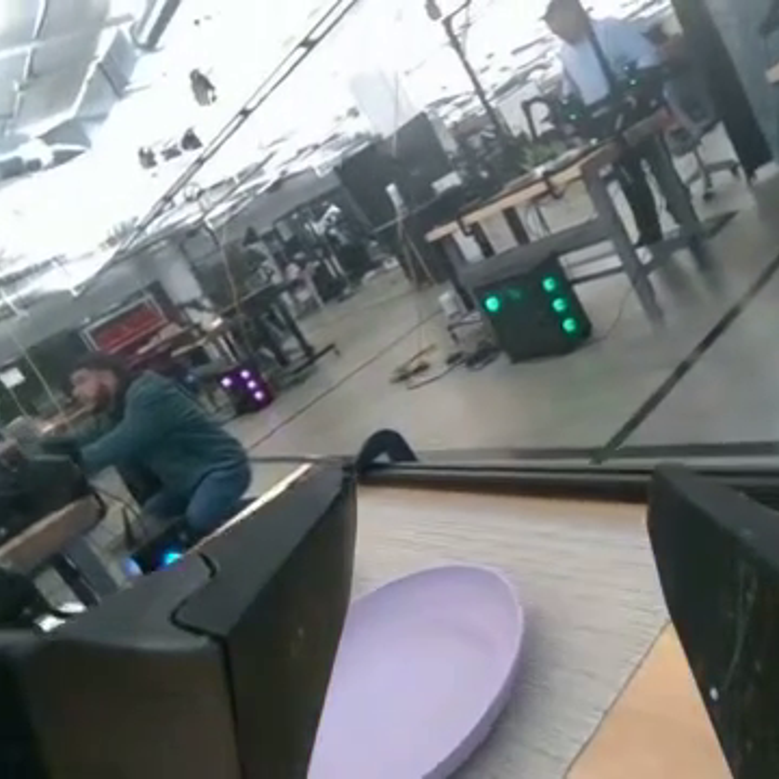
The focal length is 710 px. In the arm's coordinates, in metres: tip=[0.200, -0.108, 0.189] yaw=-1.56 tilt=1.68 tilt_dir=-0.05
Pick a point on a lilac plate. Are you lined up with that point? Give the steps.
Lilac plate: pixel (427, 648)
Going straight down, the gripper lands: below the picture
Offset right in the picture ≈ -0.132 m
Offset up in the picture ≈ 0.296 m
Picture right, in the arm's axes = (cos(yaw), sin(yaw)) = (cos(-1.56), sin(-1.56)) = (0.011, -1.000)
Picture up, in the arm's axes = (-sin(yaw), cos(yaw)) = (1.000, 0.011)
Move = offset right * picture right + offset up * picture up = -0.132 * (0.011, -1.000) + 0.296 * (1.000, 0.011) = (0.295, 0.135) m
Target = tip + move = (0.200, -0.108) + (0.295, 0.135) = (0.495, 0.027) m
Distance to move = sqrt(0.295^2 + 0.135^2) = 0.324 m
Lined up (within 0.02 m)? 0.324 >= 0.02, so no
